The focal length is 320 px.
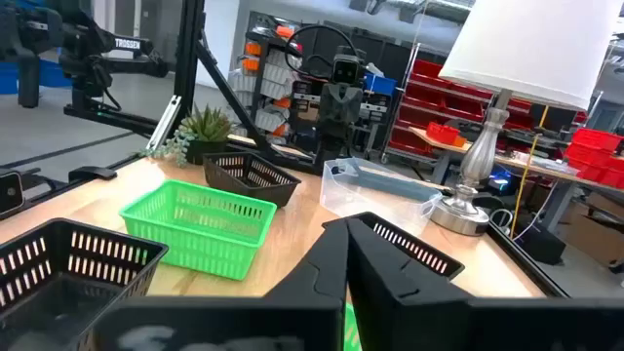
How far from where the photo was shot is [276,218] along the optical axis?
1.644ft

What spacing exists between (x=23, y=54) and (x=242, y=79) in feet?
7.04

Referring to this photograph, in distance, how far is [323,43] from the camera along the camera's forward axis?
4.24 m

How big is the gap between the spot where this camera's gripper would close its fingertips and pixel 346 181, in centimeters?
61.4

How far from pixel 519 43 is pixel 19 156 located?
294.0 cm

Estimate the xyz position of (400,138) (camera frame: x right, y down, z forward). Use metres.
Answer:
(1.244, -0.549, 4.518)

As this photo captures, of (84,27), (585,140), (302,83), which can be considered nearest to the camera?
(302,83)

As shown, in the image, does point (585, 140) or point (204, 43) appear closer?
point (204, 43)

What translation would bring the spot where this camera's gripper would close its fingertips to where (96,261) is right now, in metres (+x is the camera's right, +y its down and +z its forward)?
(-0.210, 0.059, 0.178)

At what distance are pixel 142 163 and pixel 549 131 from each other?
11.178ft

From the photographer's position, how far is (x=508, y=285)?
47.0cm

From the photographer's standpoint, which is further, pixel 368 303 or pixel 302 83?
pixel 302 83

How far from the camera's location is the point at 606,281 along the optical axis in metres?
2.49

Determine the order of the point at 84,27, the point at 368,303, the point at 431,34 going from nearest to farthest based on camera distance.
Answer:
the point at 368,303 → the point at 84,27 → the point at 431,34

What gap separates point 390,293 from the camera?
61 mm

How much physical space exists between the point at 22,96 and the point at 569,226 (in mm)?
4071

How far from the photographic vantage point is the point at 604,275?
2585 mm

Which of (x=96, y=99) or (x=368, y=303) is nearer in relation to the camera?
(x=368, y=303)

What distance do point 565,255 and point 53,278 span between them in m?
3.59

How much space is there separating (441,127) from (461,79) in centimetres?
217.7

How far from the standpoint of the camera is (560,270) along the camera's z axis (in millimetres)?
2491

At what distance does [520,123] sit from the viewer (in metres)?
3.36

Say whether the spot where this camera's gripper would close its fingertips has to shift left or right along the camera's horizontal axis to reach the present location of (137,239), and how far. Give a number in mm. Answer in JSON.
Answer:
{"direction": "left", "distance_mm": 170}

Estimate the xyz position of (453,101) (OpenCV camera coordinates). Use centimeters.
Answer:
(193.7, -104.0, 433.3)

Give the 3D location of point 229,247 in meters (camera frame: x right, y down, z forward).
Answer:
(-0.085, 0.071, 0.319)

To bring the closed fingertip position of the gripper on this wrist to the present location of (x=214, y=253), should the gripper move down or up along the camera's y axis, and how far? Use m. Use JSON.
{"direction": "down", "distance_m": 0.059}

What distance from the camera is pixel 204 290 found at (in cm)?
31.9
